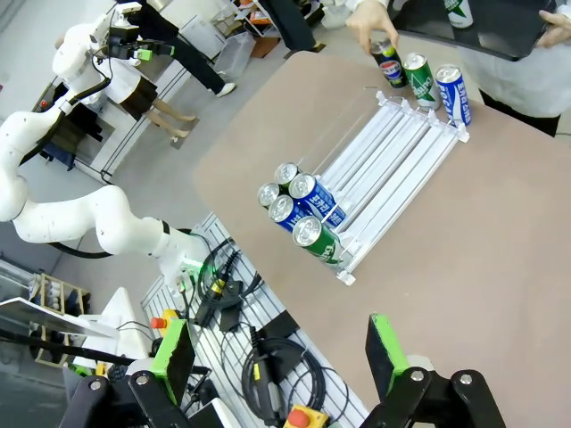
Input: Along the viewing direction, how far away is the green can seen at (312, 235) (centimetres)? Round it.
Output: 50 cm
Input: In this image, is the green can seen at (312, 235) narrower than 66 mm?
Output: yes
